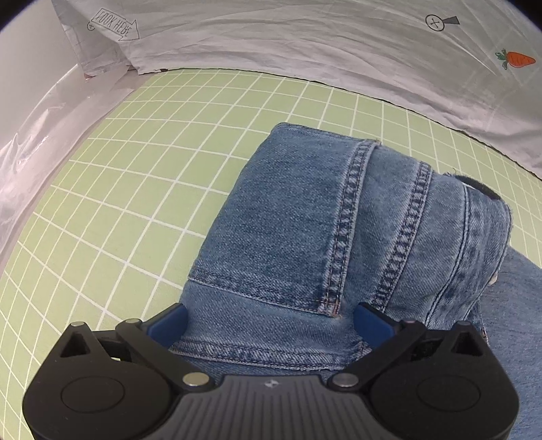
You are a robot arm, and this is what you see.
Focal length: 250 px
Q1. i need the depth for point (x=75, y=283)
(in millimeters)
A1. The z-distance from the camera to point (x=75, y=283) is 193 mm.

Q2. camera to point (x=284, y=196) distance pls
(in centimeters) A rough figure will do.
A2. The depth of point (x=284, y=196) is 14 cm.

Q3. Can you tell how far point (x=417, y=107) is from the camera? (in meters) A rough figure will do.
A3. Looking through the camera, point (x=417, y=107) is about 0.29 m away.

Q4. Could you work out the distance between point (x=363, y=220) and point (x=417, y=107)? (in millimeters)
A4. The straight-line distance between point (x=363, y=220) and point (x=417, y=107) is 309 mm.

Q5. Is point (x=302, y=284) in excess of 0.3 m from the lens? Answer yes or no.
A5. no

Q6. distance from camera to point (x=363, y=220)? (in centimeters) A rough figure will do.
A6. Relative to the camera, point (x=363, y=220) sits at a depth of 12 cm.

